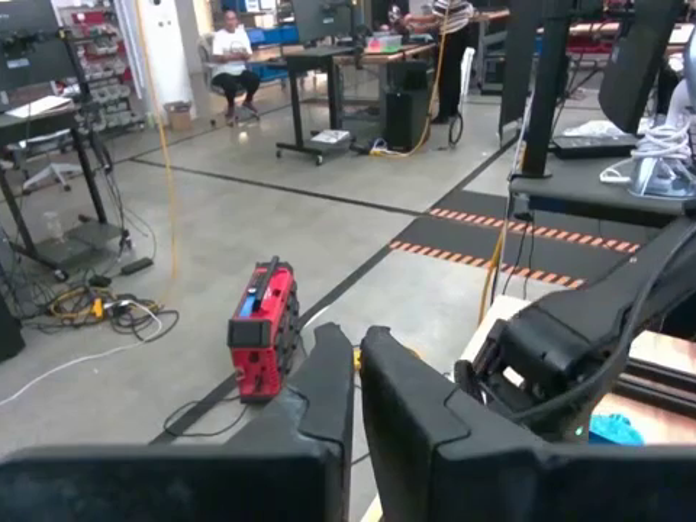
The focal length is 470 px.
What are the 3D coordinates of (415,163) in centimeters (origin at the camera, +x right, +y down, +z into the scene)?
(60.2, -88.9, 433.5)

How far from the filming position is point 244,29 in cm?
495.5

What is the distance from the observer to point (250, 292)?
1.81 metres

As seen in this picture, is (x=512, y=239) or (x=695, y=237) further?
(x=512, y=239)

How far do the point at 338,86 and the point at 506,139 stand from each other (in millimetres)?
1737

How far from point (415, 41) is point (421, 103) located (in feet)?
2.66

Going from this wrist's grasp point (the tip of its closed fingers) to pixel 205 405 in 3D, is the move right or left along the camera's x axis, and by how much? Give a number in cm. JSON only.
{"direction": "left", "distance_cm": 57.4}

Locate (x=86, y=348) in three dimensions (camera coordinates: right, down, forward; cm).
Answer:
(-127.2, 42.6, 218.0)

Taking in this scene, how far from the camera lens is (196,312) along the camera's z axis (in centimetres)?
241.3

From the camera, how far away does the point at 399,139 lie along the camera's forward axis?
4.78m

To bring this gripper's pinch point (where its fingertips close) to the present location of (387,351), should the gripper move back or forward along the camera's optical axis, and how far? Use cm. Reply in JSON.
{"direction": "back", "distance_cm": 1.9}

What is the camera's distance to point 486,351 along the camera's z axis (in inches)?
16.06

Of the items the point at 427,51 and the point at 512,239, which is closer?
the point at 512,239

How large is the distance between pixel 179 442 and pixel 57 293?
1.48 metres

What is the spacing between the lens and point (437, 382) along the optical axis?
0.253ft

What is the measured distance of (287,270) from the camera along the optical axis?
6.542ft

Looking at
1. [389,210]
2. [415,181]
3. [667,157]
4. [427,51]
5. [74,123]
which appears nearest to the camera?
[667,157]

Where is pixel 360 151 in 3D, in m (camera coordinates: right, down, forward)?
(0.113, -1.096, 4.740)

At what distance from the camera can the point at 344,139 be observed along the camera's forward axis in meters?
4.73

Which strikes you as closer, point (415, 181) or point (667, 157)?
point (667, 157)

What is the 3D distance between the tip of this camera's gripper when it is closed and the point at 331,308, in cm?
230.7

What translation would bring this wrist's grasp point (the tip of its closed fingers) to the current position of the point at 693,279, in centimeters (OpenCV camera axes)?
(25.2, -0.7, 25.3)

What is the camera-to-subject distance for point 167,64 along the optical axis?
4930 mm

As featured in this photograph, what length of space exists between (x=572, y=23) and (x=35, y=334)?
2584 millimetres

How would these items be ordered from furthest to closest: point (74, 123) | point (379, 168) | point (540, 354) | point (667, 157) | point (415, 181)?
1. point (379, 168)
2. point (415, 181)
3. point (74, 123)
4. point (667, 157)
5. point (540, 354)

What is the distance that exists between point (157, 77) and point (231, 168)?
146.5cm

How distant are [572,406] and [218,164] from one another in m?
4.64
